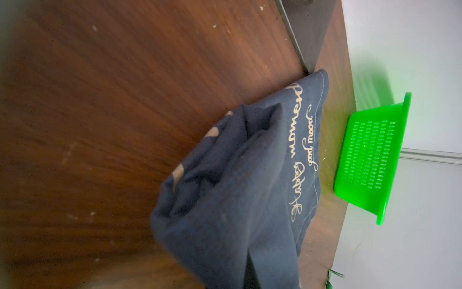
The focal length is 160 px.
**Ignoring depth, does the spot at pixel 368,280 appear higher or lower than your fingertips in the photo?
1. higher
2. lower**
2

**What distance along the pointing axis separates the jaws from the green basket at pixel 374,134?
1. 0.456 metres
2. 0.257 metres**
2

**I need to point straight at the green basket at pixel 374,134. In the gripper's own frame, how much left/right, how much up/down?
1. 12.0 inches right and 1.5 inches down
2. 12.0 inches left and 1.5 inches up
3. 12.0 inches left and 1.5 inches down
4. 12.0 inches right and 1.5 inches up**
1

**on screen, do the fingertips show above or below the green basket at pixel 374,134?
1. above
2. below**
2

